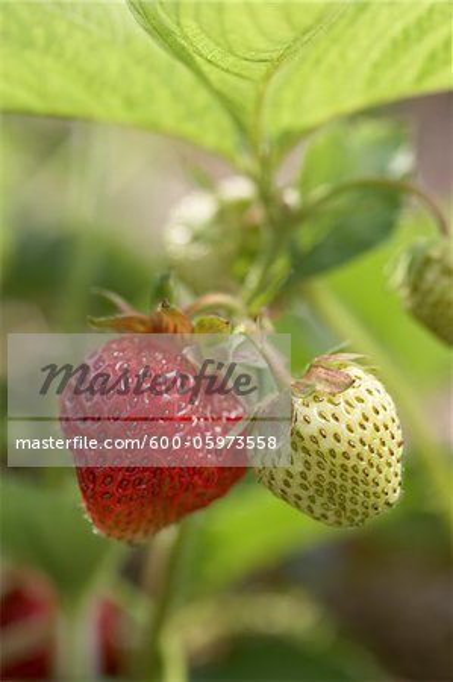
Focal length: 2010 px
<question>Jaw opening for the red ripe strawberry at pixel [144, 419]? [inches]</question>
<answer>about 1.3 inches</answer>
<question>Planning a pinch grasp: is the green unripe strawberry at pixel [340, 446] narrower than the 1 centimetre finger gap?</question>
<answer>no</answer>
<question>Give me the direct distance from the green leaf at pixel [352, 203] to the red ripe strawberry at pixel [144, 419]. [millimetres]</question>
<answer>about 100 millimetres</answer>
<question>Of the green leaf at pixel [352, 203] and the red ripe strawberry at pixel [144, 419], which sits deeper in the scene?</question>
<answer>the green leaf</answer>
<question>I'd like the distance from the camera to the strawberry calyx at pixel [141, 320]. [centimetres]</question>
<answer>about 35.8 centimetres</answer>
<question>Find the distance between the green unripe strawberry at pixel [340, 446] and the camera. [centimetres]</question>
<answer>about 33.7 centimetres</answer>
